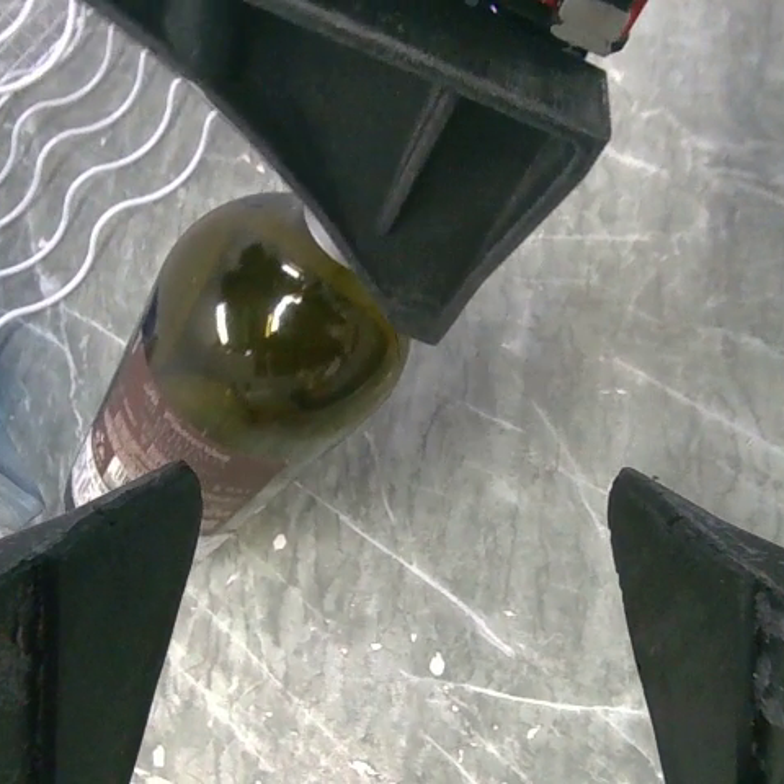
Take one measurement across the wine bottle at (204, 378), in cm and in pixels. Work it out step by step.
Actual span: about 6.0 cm
Endpoints: (146, 308), (285, 475)
Span in pixels = sqrt((285 - 146)^2 + (475 - 308)^2) = 217 px
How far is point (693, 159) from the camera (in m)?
0.326
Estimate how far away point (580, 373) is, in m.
0.314
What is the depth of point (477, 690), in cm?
28.9
